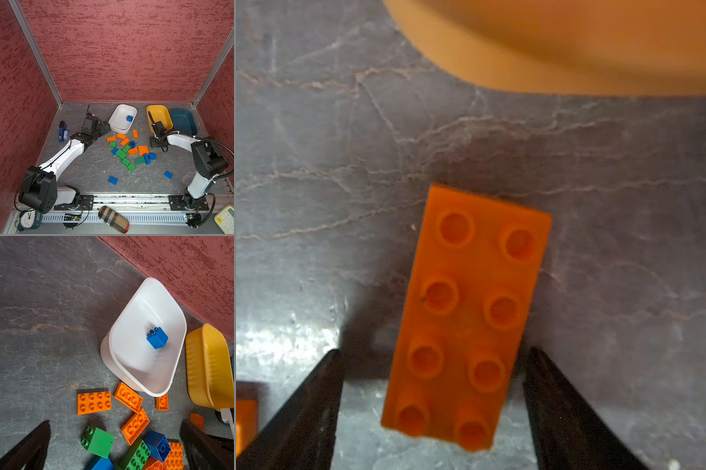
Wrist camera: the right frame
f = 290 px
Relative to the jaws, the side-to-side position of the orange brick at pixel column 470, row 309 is 0.01 m to the right.
